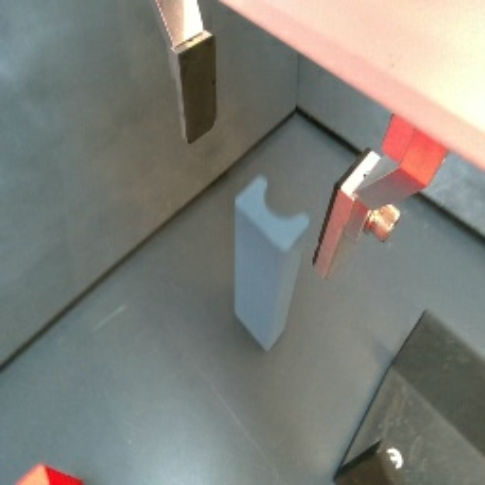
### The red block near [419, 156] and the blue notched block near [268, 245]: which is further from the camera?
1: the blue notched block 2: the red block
1

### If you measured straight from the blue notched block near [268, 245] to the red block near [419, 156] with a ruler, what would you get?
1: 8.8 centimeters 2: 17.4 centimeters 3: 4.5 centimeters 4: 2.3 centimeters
1

